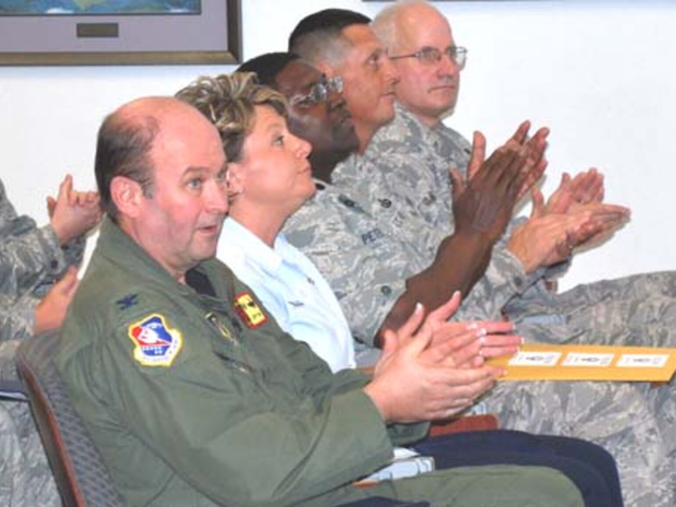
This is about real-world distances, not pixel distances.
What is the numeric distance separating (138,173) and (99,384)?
457 mm

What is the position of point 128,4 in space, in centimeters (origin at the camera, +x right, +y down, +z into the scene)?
(-67, -79, 752)

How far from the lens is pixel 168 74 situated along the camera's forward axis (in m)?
7.62

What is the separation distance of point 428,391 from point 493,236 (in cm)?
187

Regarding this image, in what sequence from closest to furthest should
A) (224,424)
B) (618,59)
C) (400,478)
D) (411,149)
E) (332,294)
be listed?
1. (224,424)
2. (400,478)
3. (332,294)
4. (411,149)
5. (618,59)

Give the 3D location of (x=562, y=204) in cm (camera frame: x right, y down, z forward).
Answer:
(61, -13, 640)

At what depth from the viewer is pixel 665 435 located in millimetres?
5913

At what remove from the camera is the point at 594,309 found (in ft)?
21.3

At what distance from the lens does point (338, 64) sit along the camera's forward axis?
5980 mm

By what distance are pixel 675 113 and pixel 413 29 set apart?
1.45 m

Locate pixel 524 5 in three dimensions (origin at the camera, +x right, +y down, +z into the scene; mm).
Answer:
(596, -789, 7530)

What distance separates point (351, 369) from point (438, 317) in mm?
693

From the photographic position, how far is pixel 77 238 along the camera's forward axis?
6393 millimetres

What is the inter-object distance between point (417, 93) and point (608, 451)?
4.95 ft

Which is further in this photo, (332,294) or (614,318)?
(614,318)

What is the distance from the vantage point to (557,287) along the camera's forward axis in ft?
24.0

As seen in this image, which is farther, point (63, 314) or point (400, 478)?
point (63, 314)

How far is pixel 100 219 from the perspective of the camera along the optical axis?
6511mm

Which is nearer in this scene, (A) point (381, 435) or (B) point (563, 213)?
(A) point (381, 435)

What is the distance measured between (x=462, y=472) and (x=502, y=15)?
3.82 meters

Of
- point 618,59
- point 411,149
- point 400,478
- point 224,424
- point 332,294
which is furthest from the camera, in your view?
point 618,59

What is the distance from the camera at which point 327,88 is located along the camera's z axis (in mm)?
5196

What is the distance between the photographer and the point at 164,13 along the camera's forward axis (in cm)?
752
